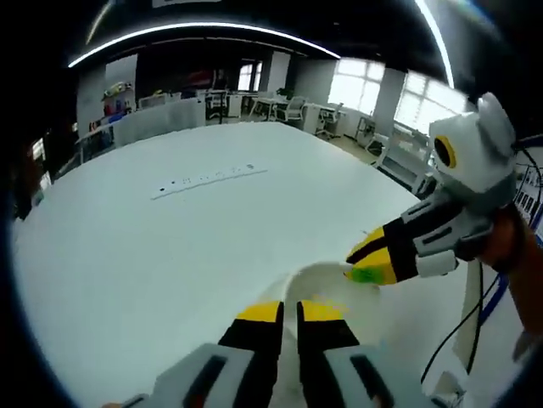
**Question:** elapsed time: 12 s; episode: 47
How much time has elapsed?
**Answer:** The elapsed time is 12 s.

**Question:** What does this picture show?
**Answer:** A wide-angle wrist view shows a yellow-tipped gripper at a white bowl-like object on a large white table, with another yellow-tipped gripper beside it and an office behind.

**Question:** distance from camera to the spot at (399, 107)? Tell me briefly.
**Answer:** Depth: 302.6cm.

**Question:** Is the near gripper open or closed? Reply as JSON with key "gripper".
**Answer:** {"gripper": "open"}

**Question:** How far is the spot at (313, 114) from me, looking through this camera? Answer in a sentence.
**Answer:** It's about 352.2cm away.

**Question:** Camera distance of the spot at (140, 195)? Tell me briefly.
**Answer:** 30.3cm, roughly.

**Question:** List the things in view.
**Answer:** I can see yellow-tipped grippers, a white bowl-like object, a large white table, cables, office chairs, desks, windows and ceiling lights.

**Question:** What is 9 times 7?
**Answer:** 9 times 7 is 63.

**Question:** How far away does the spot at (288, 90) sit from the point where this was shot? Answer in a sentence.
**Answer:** It's about 368.4cm away.

